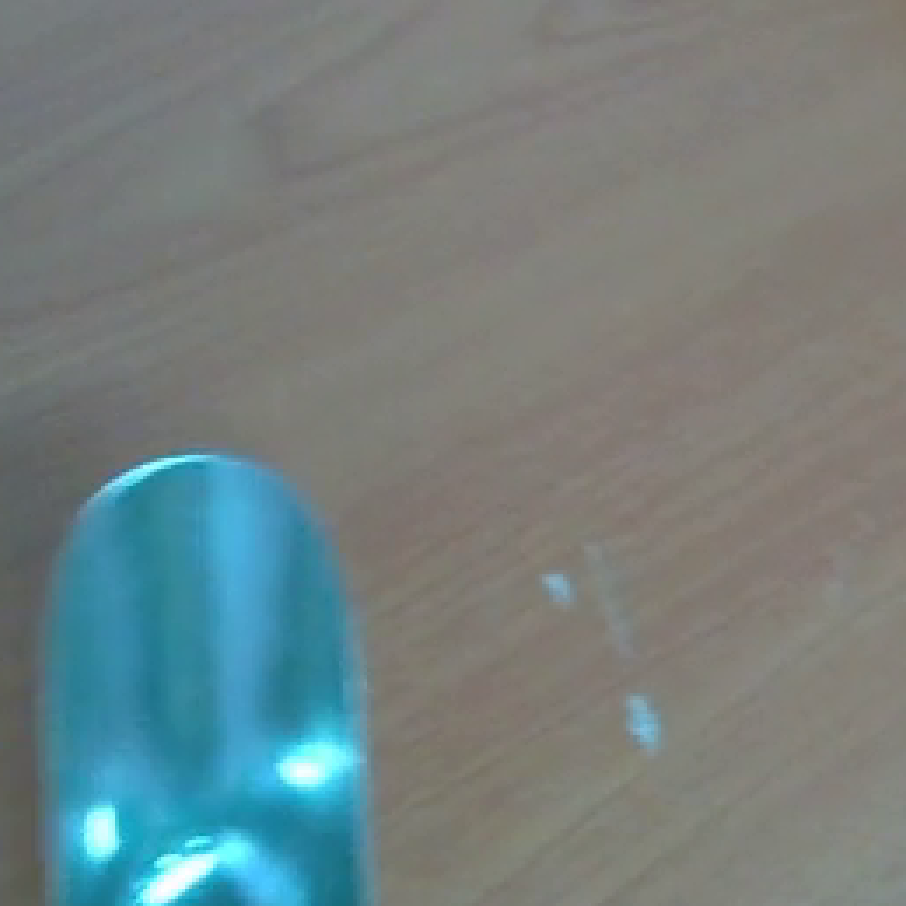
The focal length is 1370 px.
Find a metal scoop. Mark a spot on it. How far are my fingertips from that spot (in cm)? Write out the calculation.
Where the fingertips would meet: pixel (616, 857), depth ≈ 9.5 cm
Metal scoop: pixel (204, 673), depth ≈ 26.8 cm
Ahead = object depth - fingertip depth = 26.8 - 9.5 = 17.3 cm
Right of the fingertips ≈ -7.9 cm
Down from the fingertips ≈ 2.6 cm
Distance = sqrt(ahead^2 + right^2 + down^2) = sqrt(17.3^2 + (-7.9)^2 + 2.6^2) = 19.2 cm
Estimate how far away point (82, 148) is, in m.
0.36
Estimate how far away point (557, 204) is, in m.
0.39
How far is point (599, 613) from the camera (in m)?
0.34
